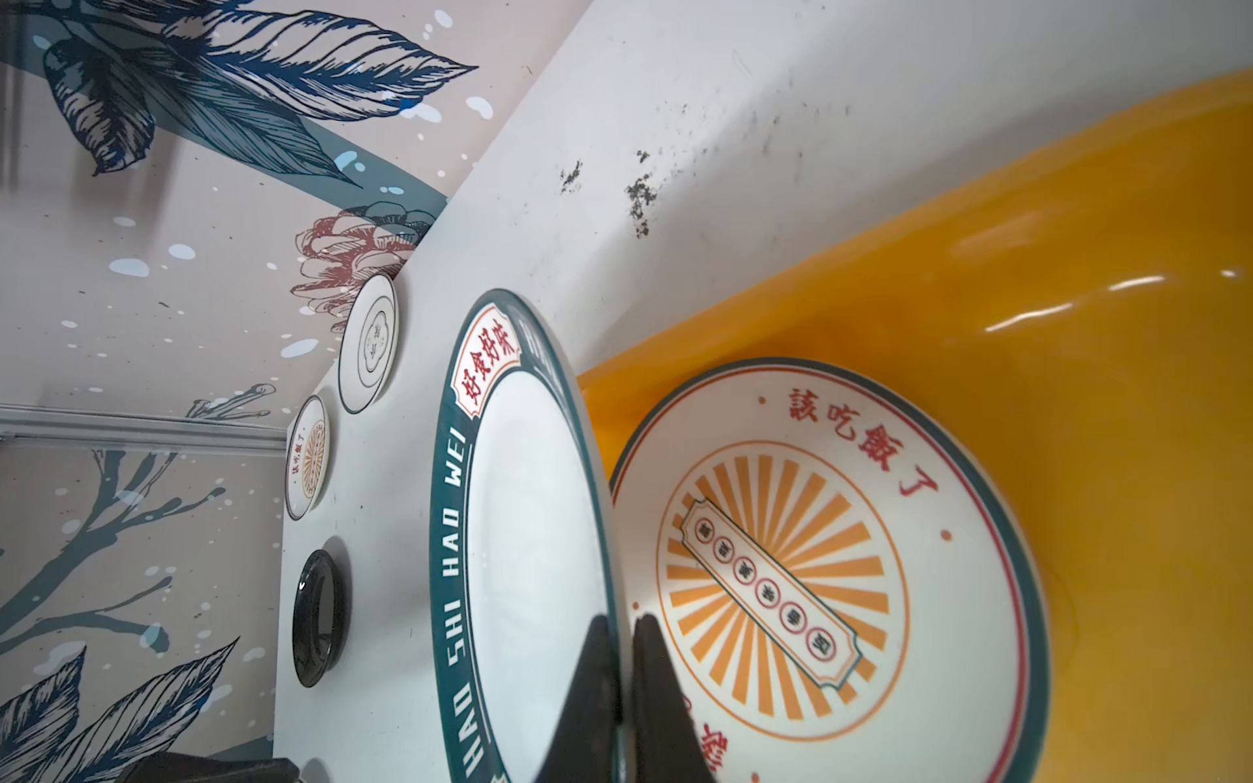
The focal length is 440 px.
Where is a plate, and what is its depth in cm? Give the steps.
Pixel: (372, 327)
Edges: (354, 413), (383, 273)
Span in the image = √((383 − 354)² + (413 − 273)²) = 143 px
True span ≈ 18.2 cm
Depth = focal length × true span ÷ span in the image = 440 × 18.2 ÷ 143 = 56.0 cm
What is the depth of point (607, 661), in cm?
7.8
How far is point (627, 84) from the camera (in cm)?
35.3
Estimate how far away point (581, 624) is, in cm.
12.4
